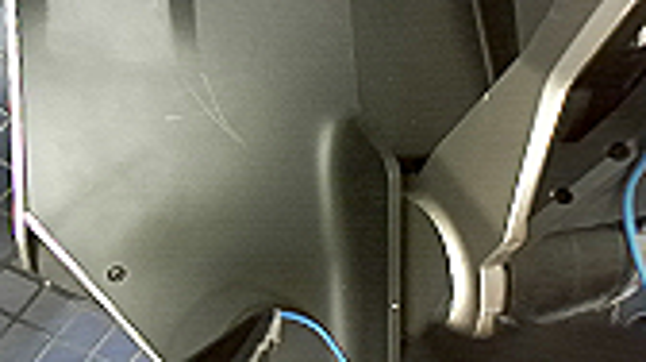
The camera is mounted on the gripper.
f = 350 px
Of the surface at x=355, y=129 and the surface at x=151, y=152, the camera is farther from the surface at x=355, y=129.
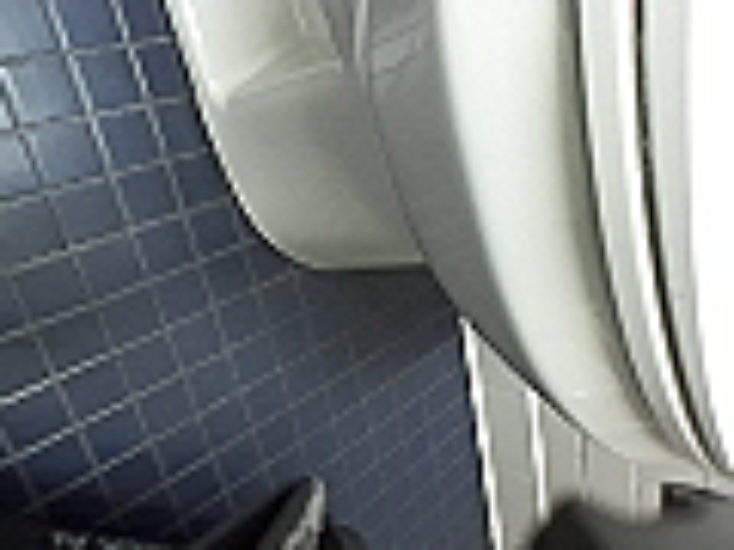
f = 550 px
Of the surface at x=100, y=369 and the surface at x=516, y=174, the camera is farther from the surface at x=100, y=369.
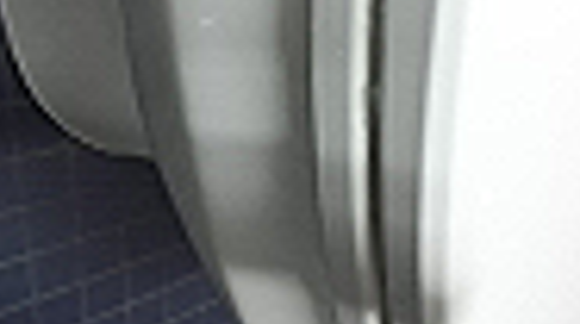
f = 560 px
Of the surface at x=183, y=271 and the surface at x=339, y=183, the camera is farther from the surface at x=183, y=271.
